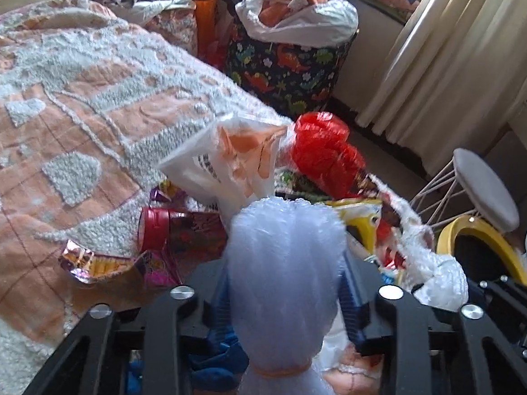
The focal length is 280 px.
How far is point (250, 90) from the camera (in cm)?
116.4
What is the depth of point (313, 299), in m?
0.092
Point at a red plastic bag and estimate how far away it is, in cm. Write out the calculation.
Pixel: (322, 153)
Endpoints: (294, 125), (356, 175)
Size in pixels = √((356 − 294)² + (175 − 125)²) = 80 px
Real size ≈ 8.4 cm
Depth = focal length × real size / size in pixels = 280 × 8.4 / 80 = 29.4 cm
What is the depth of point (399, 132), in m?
1.293
